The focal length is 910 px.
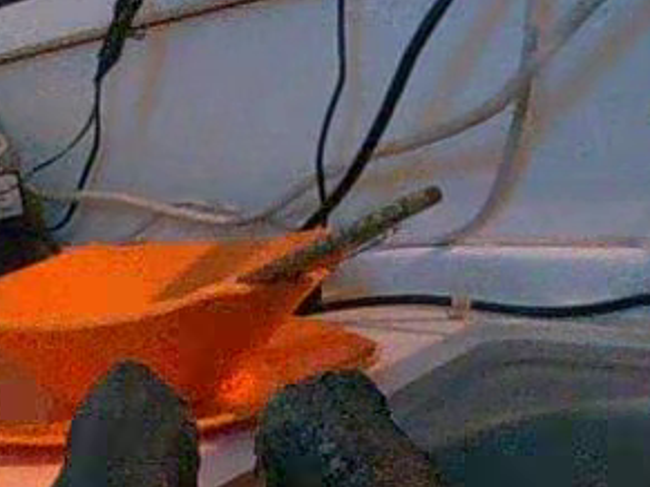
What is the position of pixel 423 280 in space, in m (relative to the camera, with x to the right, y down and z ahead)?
(0.054, 0.022, 0.528)

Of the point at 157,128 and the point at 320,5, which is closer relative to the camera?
the point at 320,5

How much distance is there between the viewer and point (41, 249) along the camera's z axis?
2.290ft

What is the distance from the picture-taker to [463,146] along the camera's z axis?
1.653 feet

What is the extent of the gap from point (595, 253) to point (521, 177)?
0.054 meters

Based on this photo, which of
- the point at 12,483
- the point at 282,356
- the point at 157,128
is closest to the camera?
the point at 12,483

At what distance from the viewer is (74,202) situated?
2.267ft

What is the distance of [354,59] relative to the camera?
52.6cm

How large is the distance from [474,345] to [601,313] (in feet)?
0.230

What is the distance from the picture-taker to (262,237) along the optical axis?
575mm

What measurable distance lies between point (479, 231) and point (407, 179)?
4.9 cm

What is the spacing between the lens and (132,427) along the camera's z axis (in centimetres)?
8.6

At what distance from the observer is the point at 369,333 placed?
1.587 feet

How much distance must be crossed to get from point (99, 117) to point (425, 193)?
0.410 metres

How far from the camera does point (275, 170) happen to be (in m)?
0.570

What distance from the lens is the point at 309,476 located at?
8.3cm

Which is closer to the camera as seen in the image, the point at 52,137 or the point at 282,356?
the point at 282,356

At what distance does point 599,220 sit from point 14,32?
0.468 m

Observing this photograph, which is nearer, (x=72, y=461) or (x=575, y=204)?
(x=72, y=461)

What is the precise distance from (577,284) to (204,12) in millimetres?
287

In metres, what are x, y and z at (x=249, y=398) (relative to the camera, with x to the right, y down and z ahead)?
(-0.033, 0.066, 0.380)

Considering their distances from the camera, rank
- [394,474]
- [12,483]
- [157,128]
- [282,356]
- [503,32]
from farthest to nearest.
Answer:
[157,128] → [503,32] → [282,356] → [12,483] → [394,474]

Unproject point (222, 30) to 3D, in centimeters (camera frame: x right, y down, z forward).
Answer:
(-6.7, -13.4, 58.2)
